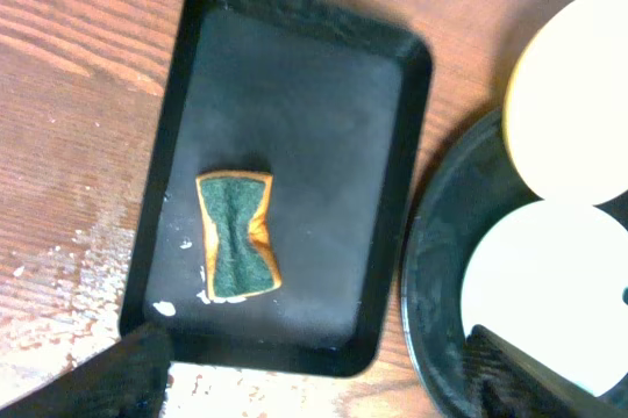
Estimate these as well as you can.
Could you tell me whether the sponge would fit into a gap 10 centimetres wide?
=> Yes
From the camera's point of view, which is nearer: the yellow plate @ (599, 93) or the sponge?
=> sponge
Length of the sponge, in centimetres? Round it. Just the number.
=> 9
i need the depth for the mint-blue plate @ (552, 292)
Measure in centimetres. Round it. Just the number.
=> 37
